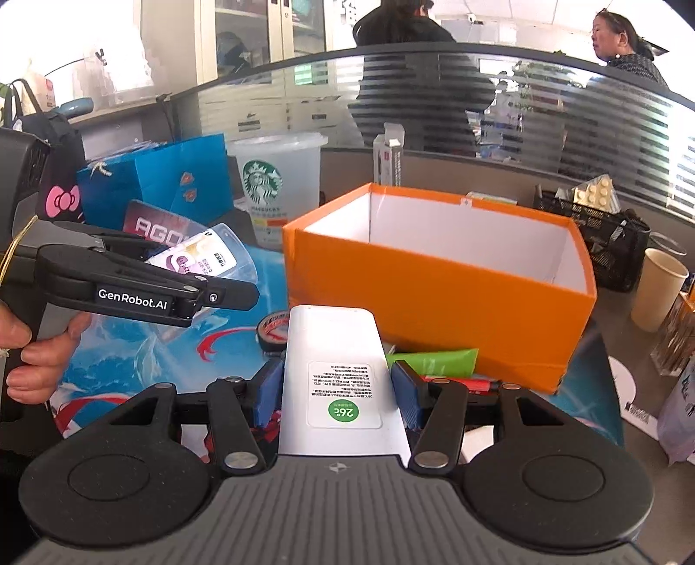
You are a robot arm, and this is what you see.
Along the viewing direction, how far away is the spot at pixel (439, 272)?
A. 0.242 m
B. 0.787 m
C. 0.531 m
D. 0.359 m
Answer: A
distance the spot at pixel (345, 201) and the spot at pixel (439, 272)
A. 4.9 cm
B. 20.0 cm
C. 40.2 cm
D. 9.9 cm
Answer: B
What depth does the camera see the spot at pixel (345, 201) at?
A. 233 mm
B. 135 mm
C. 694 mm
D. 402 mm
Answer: D
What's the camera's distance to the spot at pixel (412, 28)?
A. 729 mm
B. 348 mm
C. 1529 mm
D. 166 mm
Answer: A
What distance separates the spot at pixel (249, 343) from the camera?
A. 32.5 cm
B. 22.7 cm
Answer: A
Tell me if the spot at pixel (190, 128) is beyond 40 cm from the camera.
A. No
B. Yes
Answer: B
